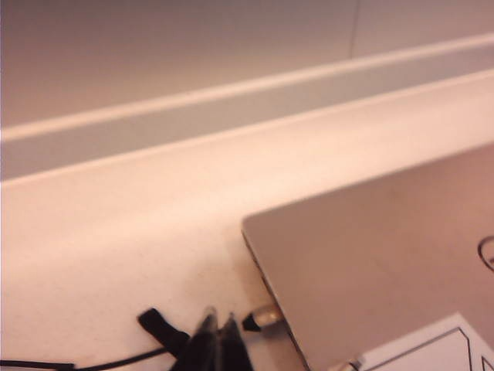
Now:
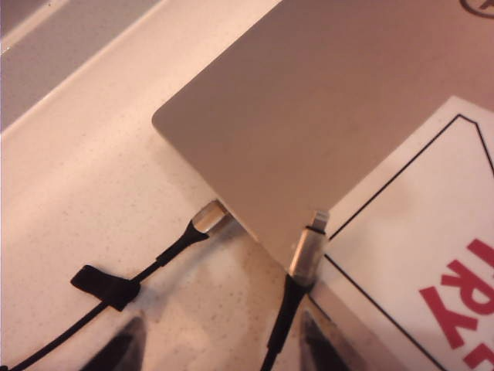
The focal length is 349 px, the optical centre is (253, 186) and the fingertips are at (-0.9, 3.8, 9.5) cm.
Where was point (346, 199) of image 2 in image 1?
[375, 351]
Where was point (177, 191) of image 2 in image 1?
[238, 280]
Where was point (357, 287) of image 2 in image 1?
out of view
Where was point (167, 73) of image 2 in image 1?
[254, 183]
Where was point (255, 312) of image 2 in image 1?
out of view
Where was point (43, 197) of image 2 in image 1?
[124, 233]
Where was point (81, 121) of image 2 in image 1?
[173, 185]
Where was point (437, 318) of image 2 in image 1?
out of view
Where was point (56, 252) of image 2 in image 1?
[125, 284]
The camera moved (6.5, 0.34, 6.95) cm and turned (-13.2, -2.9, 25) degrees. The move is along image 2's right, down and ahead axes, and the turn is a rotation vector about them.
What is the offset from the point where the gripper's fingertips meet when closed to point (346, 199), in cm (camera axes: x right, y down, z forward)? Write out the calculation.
Same point in image 1: (375, 351)
Lens distortion: small
With the camera's turn undone = (375, 351) rotated by (13.2, 2.9, -25) degrees = (427, 200)
Parallax in x = 427 - 346 = 81 px
Pixels from centre = 427 - 253 = 174 px
Depth = (focal length * move right - pixels from centre * move ahead) / parallax = (349 * 6.5 - 174 * 6.95) / 81 = (2268.5 - 1209.3) / 81 = 1059.2 / 81 = 13.1 cm
Right of the camera = (x - centre x) * depth / focal length = (346 - 253) * 13.1 / 349 = 3.5 cm
Down from the camera = (y - centre y) * depth / focal length = (199 - 186) * 13.1 / 349 = 0.5 cm
Offset = (right, down, depth) - fingertips = (3.5, 0.5, 13.1) - (-0.9, 3.8, 9.5) = (4.4, -3.3, 3.6) cm
Between the fingers? no
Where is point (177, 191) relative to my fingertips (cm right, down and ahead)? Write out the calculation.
Same point in image 1: (238, 280)
Lens distortion: small
With the camera's turn undone = (238, 280) rotated by (13.2, 2.9, -25) degrees = (278, 194)
Parallax in x = 278 - 177 = 101 px
Pixels from centre = 278 - 253 = 25 px
Depth = (focal length * move right - pixels from centre * move ahead) / parallax = (349 * 6.5 - 25 * 6.95) / 101 = (2268.5 - 173.75) / 101 = 2094.75 / 101 = 20.7 cm
Right of the camera = (x - centre x) * depth / focal length = (177 - 253) * 20.7 / 349 = -4.5 cm
Down from the camera = (y - centre y) * depth / focal length = (191 - 186) * 20.7 / 349 = 0.3 cm
Offset = (right, down, depth) - fingertips = (-4.5, 0.3, 20.7) - (-0.9, 3.8, 9.5) = (-3.6, -3.5, 11.2) cm
Between the fingers? no
